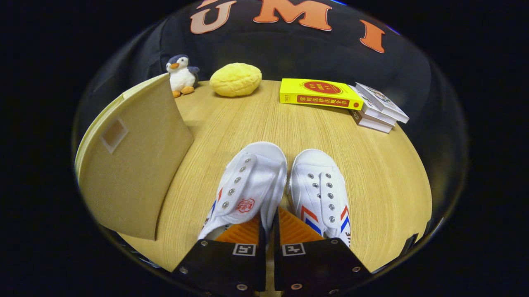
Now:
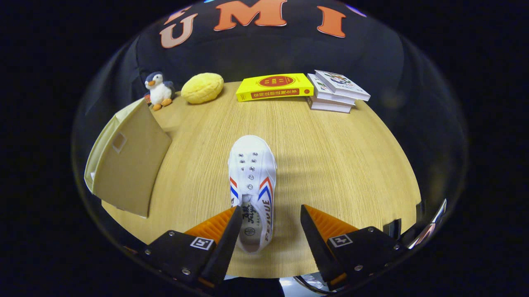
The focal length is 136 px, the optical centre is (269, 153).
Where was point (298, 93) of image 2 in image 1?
[347, 105]
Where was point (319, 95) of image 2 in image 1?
[367, 111]
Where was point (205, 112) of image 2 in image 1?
[239, 109]
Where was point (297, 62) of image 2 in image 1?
[337, 71]
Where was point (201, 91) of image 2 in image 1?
[237, 82]
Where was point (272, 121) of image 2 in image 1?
[325, 132]
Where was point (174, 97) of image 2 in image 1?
[197, 86]
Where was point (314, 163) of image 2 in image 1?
[370, 187]
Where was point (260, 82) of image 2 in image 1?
[305, 85]
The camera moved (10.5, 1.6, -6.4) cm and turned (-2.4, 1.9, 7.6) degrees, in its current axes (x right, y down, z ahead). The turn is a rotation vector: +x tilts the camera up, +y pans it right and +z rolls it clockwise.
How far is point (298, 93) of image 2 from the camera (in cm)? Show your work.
Match in image 1: (347, 105)
Lens distortion: too large to triangulate
Estimated depth ~ 39.7 cm
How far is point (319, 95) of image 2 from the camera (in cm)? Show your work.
Match in image 1: (367, 111)
Lens distortion: too large to triangulate
Estimated depth ~ 37.7 cm
